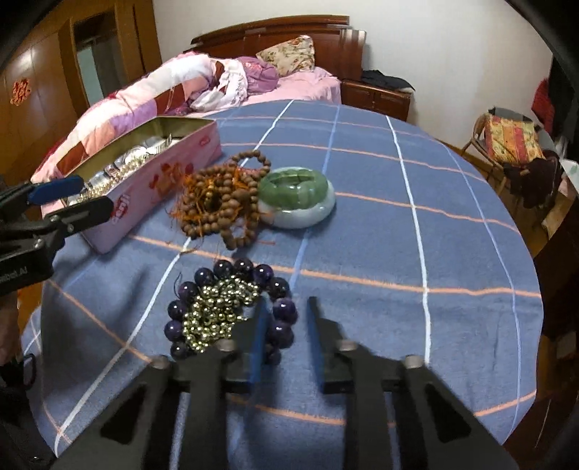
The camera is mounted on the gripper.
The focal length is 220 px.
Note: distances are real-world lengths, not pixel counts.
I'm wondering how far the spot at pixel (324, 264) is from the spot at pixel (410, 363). Somewhere around 94 millimeters.
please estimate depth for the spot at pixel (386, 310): I'd estimate 123 millimeters.
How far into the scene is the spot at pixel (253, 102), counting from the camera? Roughly 919 millimeters.
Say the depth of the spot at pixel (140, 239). Roughly 176 millimeters.
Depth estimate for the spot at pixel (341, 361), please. 71 millimeters.
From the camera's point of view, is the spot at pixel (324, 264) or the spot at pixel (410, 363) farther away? I think the spot at pixel (324, 264).
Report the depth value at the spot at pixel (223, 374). About 65 millimeters from the camera.
